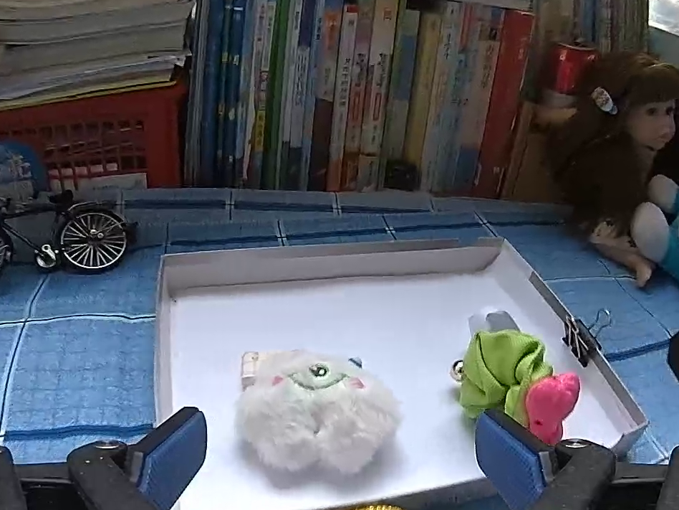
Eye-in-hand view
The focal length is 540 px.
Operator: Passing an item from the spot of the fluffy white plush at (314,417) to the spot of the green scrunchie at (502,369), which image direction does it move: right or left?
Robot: right
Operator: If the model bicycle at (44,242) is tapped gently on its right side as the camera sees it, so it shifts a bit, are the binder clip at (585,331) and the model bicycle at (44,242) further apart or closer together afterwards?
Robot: further apart
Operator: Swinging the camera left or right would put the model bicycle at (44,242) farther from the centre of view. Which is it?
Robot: right
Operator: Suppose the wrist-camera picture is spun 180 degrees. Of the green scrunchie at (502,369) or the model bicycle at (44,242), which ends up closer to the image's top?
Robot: the green scrunchie
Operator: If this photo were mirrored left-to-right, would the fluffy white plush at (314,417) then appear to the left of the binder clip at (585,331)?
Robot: no
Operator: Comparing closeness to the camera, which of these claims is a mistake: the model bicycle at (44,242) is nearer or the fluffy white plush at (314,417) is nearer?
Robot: the model bicycle is nearer
